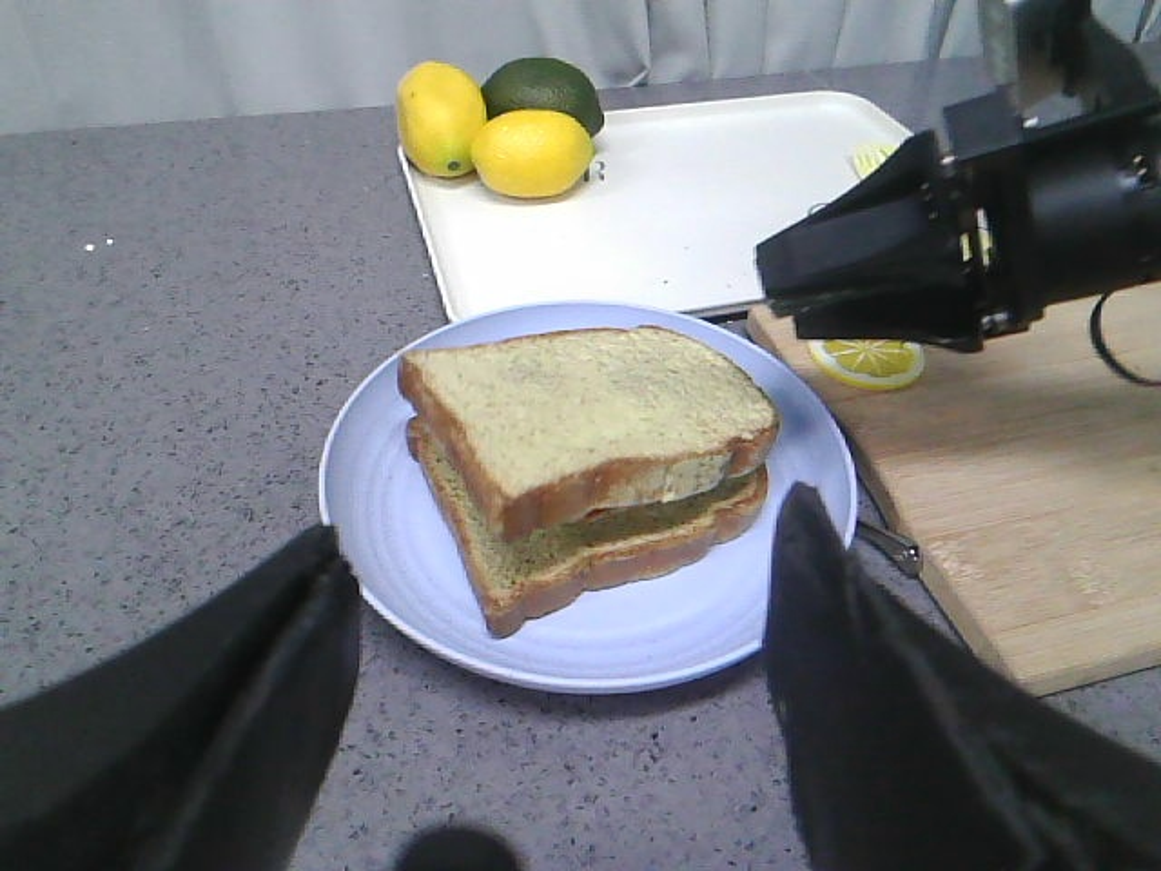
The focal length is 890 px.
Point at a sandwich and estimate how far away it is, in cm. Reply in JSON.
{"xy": [590, 458], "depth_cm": 33.3}
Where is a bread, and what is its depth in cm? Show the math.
Pixel: (566, 425)
Endpoints: (442, 448), (771, 404)
Size in the image = sqrt((771 - 442)^2 + (448 - 404)^2) = 332 px
True size: about 14.0 cm
Distance from the camera = focal length * true size / size in the image = 890 * 14.0 / 332 = 37.5 cm
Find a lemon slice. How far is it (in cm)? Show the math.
Pixel: (873, 363)
Endpoints: (819, 364), (924, 364)
Size in the image = 924 - 819 = 105 px
True size: about 5.4 cm
Distance from the camera = focal length * true size / size in the image = 890 * 5.4 / 105 = 45.8 cm
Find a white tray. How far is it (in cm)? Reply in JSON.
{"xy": [692, 182], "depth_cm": 63.3}
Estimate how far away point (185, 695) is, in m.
0.074
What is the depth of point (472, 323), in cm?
44.8
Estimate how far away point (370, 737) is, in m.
0.312
